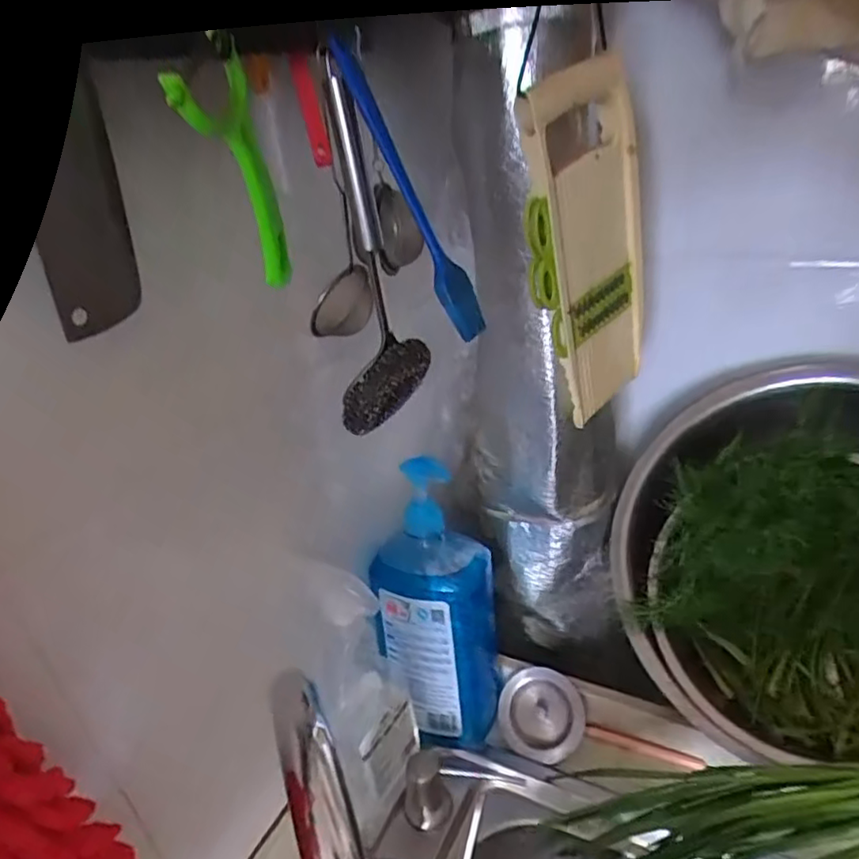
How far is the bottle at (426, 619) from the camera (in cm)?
59.2
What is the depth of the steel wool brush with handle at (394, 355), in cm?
43.9
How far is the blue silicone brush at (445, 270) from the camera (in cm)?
41.4
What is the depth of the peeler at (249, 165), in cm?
34.1
